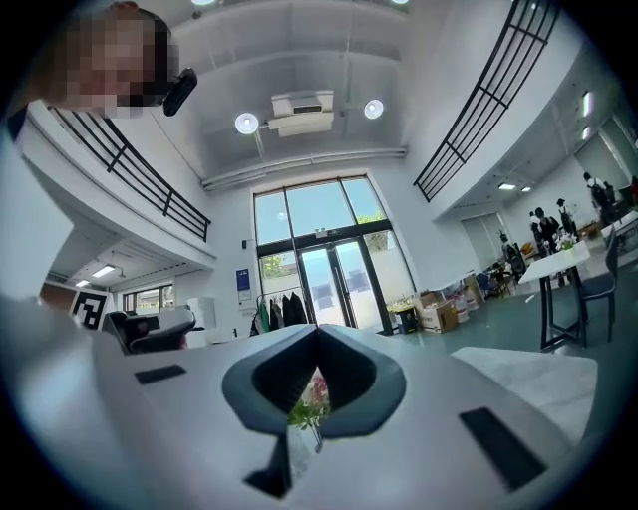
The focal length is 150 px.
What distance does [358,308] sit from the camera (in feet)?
10.472

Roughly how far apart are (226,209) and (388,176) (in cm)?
480.7

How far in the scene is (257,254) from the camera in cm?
352.2

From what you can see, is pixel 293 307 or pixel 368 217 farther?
pixel 368 217

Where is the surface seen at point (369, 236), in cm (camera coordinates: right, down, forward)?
(130.8, -36.2, 379.4)

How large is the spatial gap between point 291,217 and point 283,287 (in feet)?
6.026

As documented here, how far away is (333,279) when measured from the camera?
3.411 m

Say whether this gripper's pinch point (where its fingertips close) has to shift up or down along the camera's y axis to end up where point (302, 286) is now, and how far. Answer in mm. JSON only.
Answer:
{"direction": "down", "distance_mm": 757}

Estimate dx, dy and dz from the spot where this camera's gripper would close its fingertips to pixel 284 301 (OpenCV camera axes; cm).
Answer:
(-67.4, 95.3, 272.7)

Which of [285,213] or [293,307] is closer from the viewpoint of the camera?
[293,307]

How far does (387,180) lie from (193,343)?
20.430ft

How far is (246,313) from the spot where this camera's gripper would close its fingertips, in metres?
3.337

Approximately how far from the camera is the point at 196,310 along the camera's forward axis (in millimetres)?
2489

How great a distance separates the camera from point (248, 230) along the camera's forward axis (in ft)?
11.342

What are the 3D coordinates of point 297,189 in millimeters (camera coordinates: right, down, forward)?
(-646, -1820, 4292)

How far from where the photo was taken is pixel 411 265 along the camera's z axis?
3.320 m

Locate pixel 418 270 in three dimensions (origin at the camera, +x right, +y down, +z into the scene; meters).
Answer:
(2.355, 0.478, 3.182)

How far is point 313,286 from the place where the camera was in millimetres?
3355

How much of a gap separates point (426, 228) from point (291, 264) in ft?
12.051

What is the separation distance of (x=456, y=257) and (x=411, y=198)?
2.094 m

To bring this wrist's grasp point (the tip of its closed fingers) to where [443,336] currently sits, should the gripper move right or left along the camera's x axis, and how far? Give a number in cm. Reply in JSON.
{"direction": "right", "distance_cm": 208.2}

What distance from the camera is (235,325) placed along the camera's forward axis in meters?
2.719

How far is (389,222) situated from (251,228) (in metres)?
3.607

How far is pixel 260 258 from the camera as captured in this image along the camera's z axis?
3549mm
